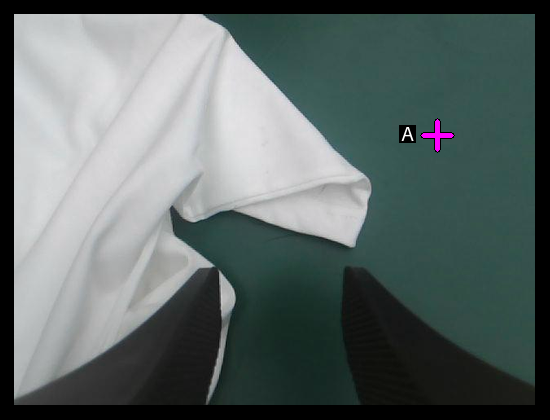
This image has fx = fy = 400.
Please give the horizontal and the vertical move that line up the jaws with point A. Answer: right: 92 mm, then up: 20 mm
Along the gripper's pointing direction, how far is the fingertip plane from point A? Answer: about 126 mm
